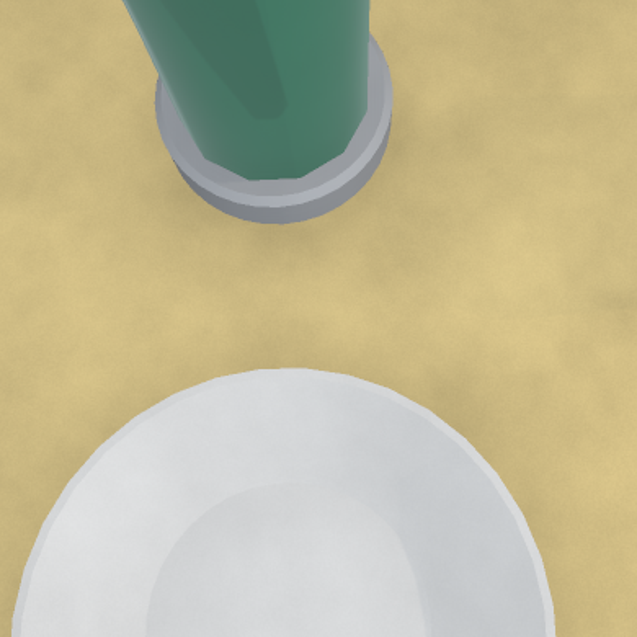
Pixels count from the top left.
<question>Order the surface at (409, 75) and the plate seen at (283, 595) by distance to the camera: which is closest?</question>
<answer>the plate seen at (283, 595)</answer>
<question>Please tell me the depth of the surface at (56, 600) as seen from the camera.</question>
<answer>approximately 26.5 cm</answer>
<question>Could you work out the distance between the plate seen at (283, 595) and the surface at (472, 335)?</question>
<answer>approximately 11.5 cm</answer>
